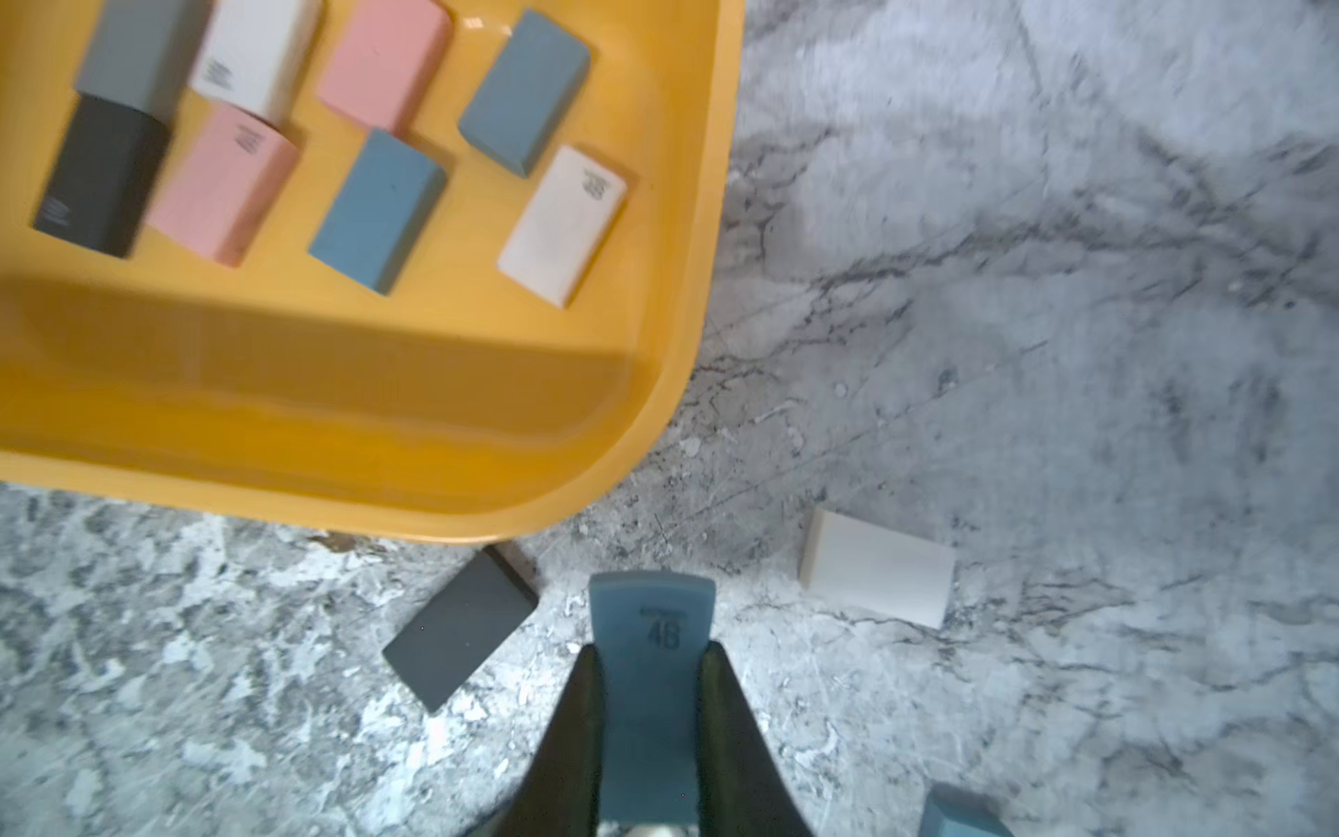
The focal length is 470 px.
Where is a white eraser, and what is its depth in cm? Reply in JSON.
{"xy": [579, 196], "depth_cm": 15.4}
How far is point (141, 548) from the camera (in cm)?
16.1
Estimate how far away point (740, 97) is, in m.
0.172
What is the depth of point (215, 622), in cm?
15.9
